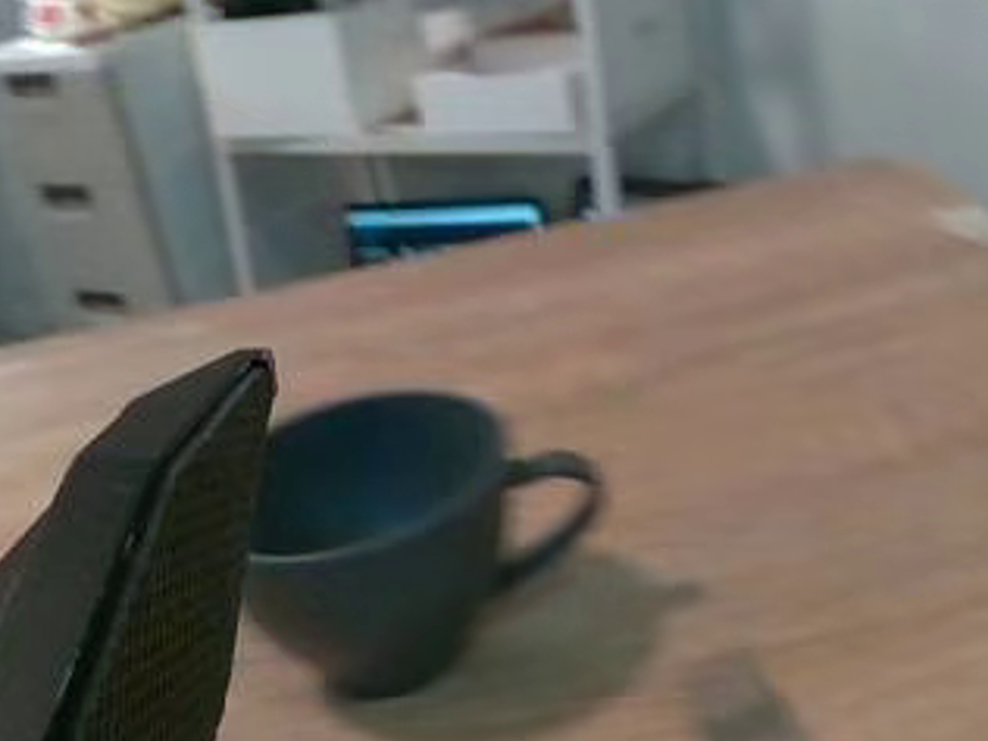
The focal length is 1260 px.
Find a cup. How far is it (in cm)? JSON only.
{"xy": [376, 545], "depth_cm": 32.9}
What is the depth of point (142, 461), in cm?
8.3
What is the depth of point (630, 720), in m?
0.339
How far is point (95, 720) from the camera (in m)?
0.068
